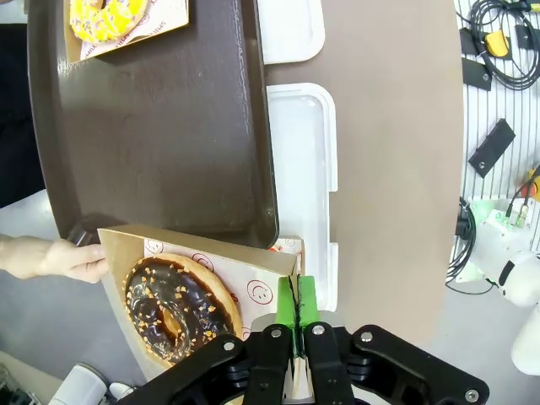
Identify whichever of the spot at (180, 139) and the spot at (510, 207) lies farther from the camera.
The more distant is the spot at (510, 207).
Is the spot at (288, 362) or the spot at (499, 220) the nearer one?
The spot at (288, 362) is nearer.
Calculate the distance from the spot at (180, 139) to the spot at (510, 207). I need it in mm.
I get 749 millimeters.
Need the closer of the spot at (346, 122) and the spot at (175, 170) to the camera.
The spot at (175, 170) is in front.
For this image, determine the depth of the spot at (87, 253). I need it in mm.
Depth: 322 millimeters.
